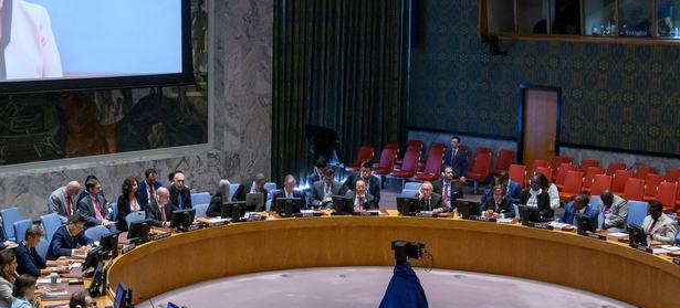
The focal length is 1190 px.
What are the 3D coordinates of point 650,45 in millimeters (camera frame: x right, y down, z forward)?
(5008, -1749, 19387)

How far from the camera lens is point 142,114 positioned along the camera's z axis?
17674 mm

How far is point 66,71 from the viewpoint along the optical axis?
16047 millimetres

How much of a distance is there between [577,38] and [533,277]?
6819 millimetres

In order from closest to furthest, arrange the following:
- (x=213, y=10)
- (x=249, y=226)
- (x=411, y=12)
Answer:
(x=249, y=226), (x=213, y=10), (x=411, y=12)

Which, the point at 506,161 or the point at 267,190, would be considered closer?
the point at 267,190

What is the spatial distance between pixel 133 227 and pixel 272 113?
7455mm

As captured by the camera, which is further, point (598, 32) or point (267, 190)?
point (598, 32)

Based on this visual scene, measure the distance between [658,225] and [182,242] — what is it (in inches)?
217

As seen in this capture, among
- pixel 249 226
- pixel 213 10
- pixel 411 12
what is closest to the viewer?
pixel 249 226

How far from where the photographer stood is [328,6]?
20706 mm

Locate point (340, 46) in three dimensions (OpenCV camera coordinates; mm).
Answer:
(-3, -1896, 21013)

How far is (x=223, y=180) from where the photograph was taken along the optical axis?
17368 mm

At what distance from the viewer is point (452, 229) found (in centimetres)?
1487

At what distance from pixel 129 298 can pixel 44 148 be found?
711cm

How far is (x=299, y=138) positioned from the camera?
67.0 ft

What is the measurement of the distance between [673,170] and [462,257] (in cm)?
527

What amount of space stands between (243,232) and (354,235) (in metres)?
1.53

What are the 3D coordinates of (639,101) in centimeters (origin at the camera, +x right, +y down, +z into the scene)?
(489, -87, 1962)

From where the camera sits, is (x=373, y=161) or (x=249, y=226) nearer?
(x=249, y=226)

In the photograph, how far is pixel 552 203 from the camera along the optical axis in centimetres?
1615

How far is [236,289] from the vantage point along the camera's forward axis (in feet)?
45.1

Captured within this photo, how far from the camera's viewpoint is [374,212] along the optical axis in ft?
49.4
